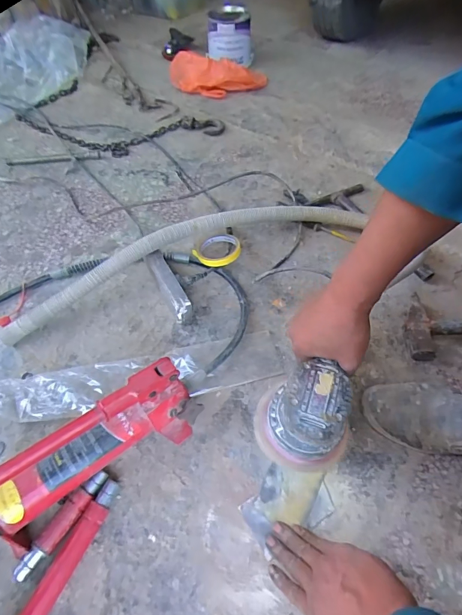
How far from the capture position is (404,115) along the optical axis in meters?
1.130

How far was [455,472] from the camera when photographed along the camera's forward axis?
1.790 feet

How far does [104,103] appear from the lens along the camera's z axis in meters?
1.243

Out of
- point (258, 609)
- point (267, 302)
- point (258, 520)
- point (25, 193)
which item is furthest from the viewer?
point (25, 193)

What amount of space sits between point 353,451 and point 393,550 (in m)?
0.129

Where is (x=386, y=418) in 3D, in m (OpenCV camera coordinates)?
(0.234, 0.168, 0.557)

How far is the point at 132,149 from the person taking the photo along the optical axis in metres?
1.059

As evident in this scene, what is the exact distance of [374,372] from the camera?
25.04 inches

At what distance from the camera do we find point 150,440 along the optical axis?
579 millimetres

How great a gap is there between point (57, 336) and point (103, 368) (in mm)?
127

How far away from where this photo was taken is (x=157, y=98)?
3.923 feet

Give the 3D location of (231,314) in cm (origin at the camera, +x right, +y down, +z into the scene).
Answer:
(0.2, 1.4, 71.2)

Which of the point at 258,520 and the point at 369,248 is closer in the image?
the point at 369,248

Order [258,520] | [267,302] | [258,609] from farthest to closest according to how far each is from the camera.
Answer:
[267,302]
[258,520]
[258,609]

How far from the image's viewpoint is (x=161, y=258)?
73.5 cm

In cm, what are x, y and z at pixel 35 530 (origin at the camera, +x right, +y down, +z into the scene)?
(-26.4, 30.2, 50.1)

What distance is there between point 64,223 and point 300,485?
30.17 inches

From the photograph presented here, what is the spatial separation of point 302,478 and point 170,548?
0.672 feet

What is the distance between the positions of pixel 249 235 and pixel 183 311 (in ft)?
0.899

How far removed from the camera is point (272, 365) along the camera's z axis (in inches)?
25.32

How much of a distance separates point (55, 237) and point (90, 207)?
0.393 feet

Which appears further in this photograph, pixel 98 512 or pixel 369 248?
pixel 98 512
